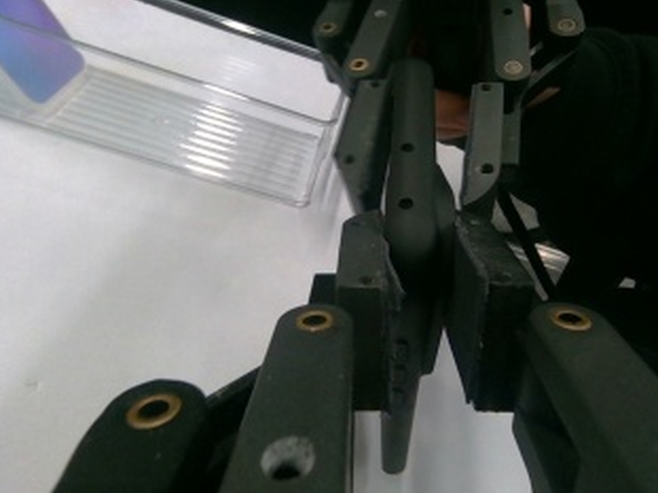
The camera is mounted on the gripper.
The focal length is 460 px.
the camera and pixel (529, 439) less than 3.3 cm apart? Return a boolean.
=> false
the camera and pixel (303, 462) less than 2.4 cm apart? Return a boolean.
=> false
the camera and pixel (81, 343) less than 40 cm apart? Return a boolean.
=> true
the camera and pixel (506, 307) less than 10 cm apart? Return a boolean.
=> true
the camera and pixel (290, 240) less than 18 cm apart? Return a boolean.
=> false
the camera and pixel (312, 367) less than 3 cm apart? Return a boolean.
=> false
